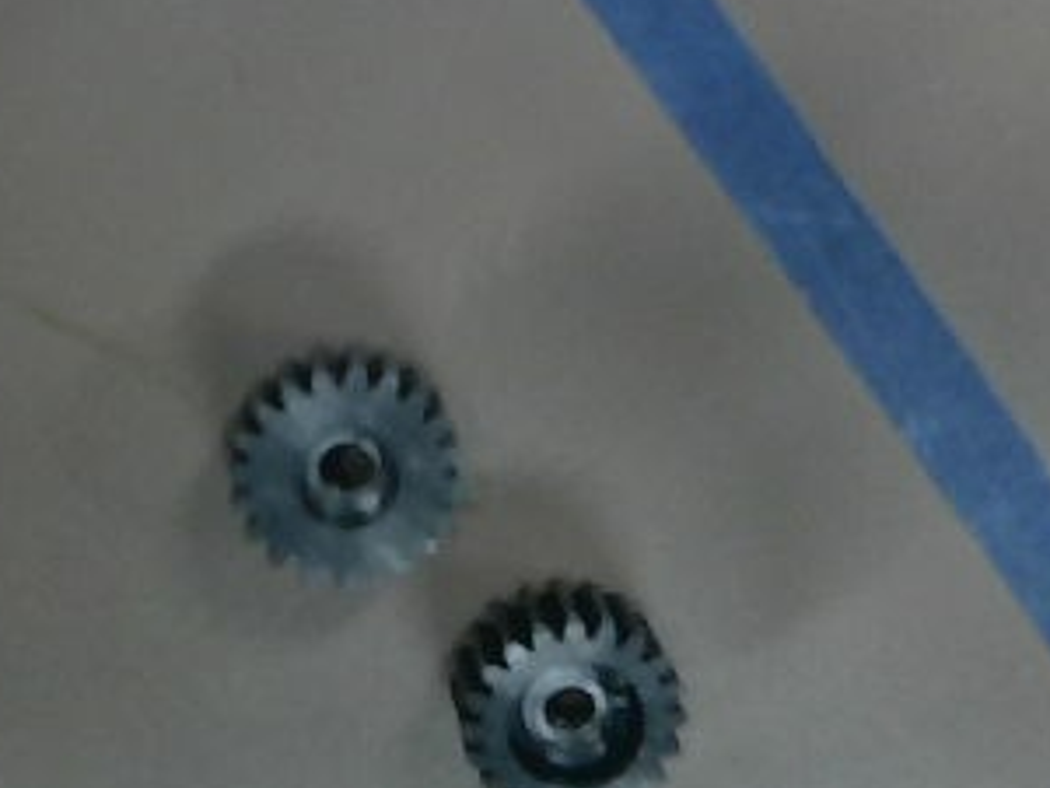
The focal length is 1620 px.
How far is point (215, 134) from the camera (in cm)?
15.3
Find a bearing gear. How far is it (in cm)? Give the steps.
Position in the image: (561, 677)
Edges: (463, 727), (674, 674)
Span in the image = sqrt((674 - 463)^2 + (727 - 674)^2) = 218 px
Actual span ≈ 2.1 cm
Depth = focal length * actual span / span in the image = 1620 * 2.1 / 218 = 15.6 cm
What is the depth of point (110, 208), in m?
0.154
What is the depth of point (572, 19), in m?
0.152
